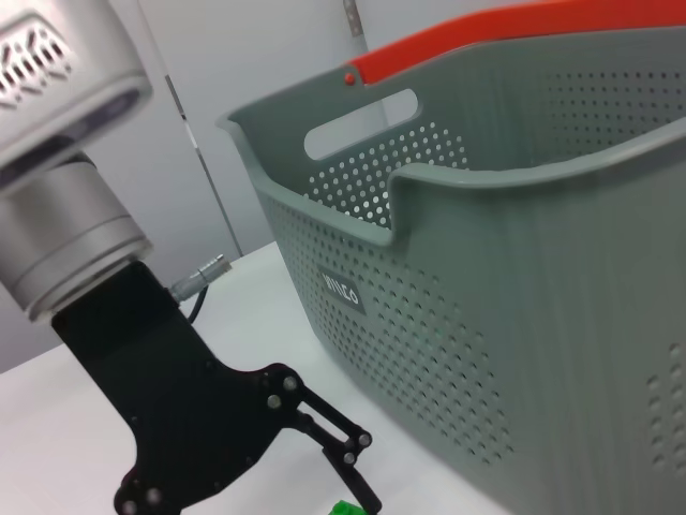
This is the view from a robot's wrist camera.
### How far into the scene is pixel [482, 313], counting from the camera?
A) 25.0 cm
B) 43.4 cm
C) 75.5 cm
A

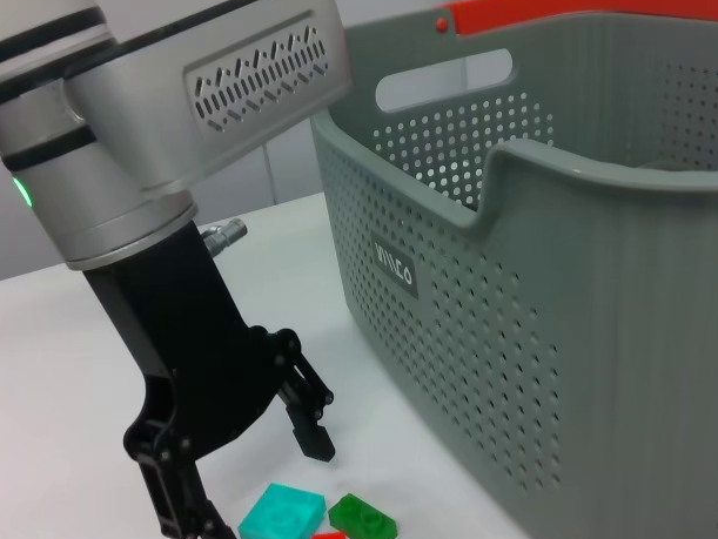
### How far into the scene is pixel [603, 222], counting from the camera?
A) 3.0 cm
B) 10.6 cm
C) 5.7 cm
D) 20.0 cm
D

